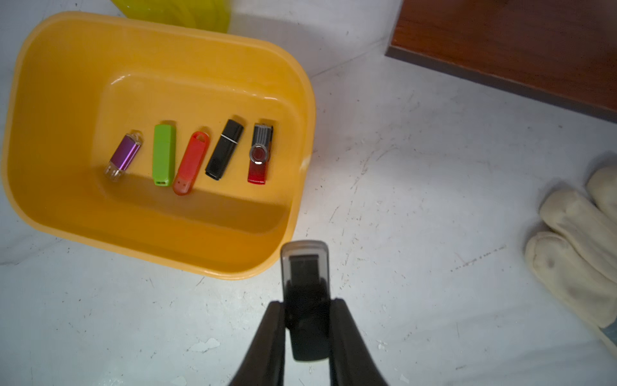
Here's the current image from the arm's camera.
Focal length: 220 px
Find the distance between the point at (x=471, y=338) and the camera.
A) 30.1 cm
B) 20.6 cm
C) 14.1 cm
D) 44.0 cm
B
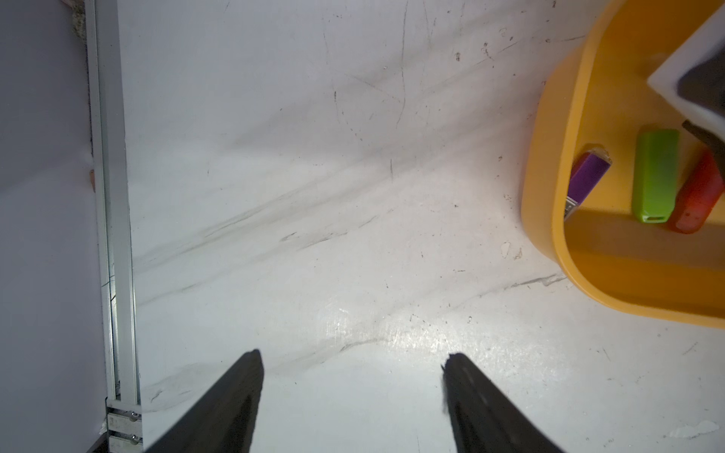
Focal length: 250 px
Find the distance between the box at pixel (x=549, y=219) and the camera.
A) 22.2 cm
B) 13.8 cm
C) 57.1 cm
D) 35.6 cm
B
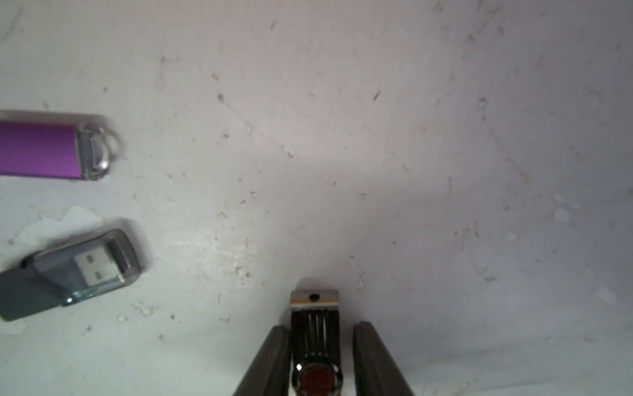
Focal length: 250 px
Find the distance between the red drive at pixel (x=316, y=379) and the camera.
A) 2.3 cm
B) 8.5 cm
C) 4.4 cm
B
